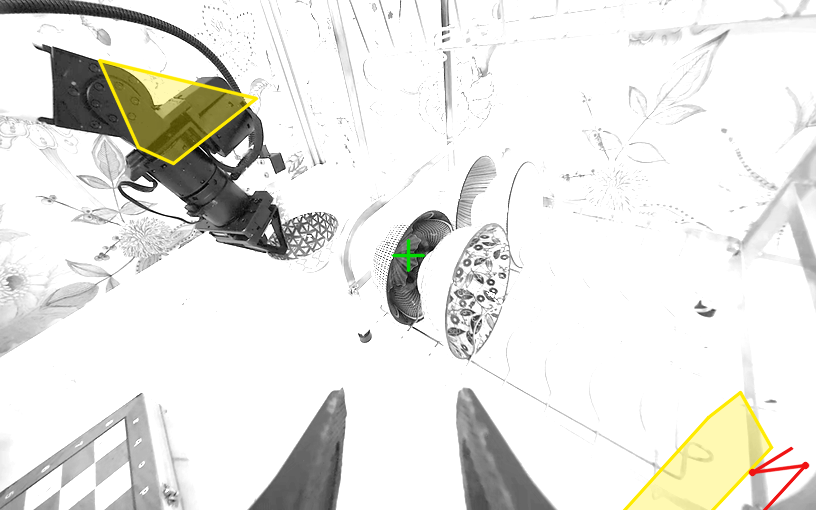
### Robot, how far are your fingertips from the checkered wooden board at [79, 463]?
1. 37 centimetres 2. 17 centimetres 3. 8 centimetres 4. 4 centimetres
1

